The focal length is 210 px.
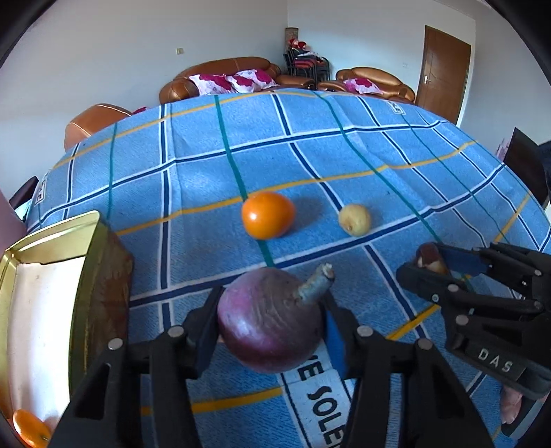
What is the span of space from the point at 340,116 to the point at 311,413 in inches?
12.71

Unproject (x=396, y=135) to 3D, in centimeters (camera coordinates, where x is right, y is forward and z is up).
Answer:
(18.9, 27.4, 14.1)

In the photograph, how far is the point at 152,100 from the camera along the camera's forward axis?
183.6 centimetres

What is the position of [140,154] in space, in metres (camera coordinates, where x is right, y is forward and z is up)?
(-0.166, 0.215, 0.088)

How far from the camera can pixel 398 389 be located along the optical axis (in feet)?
0.261

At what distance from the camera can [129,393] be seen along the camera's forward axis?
1.61 inches

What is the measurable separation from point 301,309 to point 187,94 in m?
2.425

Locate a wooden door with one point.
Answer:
[445,75]

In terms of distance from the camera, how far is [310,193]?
0.197m

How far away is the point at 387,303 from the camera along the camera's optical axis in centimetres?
12.1

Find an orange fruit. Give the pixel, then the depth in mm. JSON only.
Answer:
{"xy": [268, 220], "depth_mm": 143}

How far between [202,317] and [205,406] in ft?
0.187

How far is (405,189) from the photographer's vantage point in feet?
0.664

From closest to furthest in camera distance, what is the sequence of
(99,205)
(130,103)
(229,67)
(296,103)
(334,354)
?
1. (334,354)
2. (99,205)
3. (296,103)
4. (130,103)
5. (229,67)

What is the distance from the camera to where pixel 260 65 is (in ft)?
8.287

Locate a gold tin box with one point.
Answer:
[50, 295]

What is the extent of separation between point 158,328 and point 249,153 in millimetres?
198

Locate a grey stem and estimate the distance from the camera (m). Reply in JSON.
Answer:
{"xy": [316, 284], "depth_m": 0.079}

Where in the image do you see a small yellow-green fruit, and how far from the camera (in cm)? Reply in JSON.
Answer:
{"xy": [355, 220], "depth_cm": 15.2}

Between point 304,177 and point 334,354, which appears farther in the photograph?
point 304,177

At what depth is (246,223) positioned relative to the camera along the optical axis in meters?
0.145

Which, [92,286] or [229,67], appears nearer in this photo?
[92,286]
